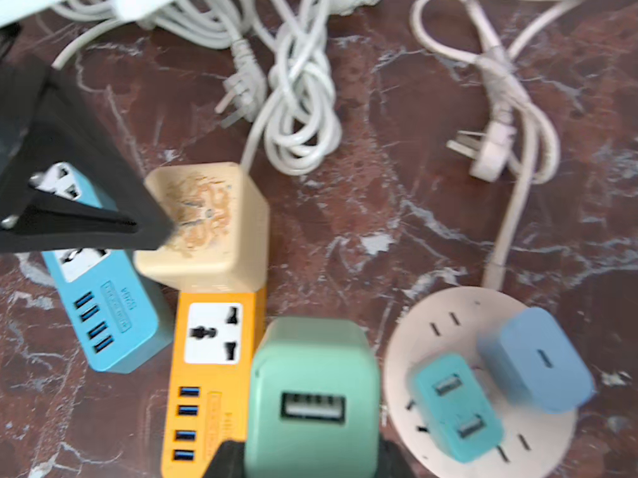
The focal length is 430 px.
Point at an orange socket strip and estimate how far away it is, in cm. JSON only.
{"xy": [219, 320], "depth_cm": 26.3}
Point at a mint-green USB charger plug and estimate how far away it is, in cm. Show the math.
Pixel: (316, 379)
Edges: (245, 444), (378, 449)
Size in the image = √((378 − 245)² + (449 − 444)²) = 133 px
True size ≈ 2.5 cm
Depth = focal length × true size ÷ size in the image = 430 × 2.5 ÷ 133 = 8.1 cm
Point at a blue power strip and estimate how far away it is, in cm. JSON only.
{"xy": [118, 313], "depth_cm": 27.2}
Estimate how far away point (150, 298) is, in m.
0.278
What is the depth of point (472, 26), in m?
0.344
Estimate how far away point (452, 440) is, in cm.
18.8
